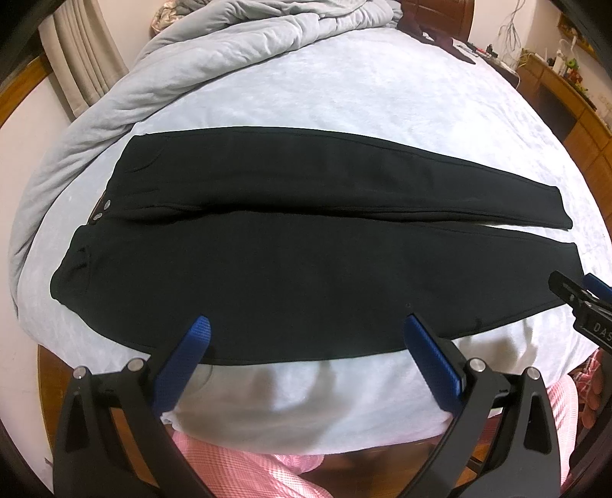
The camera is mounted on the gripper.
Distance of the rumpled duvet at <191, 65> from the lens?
0.38m

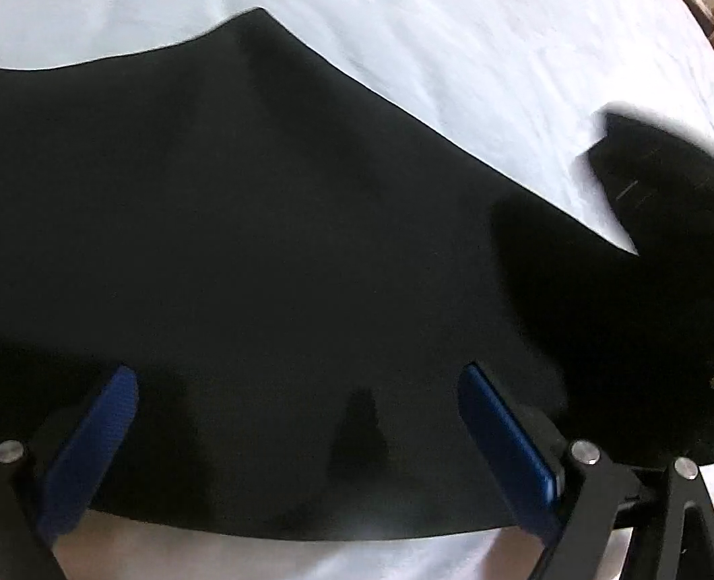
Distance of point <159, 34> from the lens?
0.19m

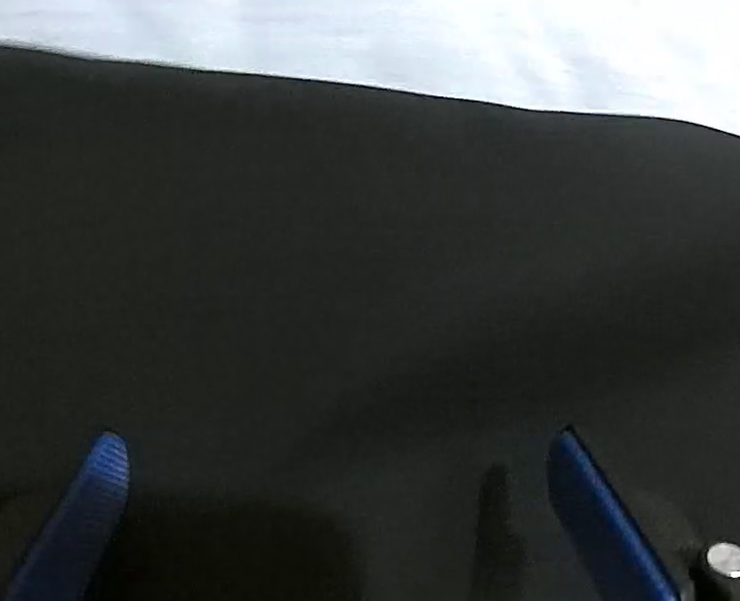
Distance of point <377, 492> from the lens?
0.15m

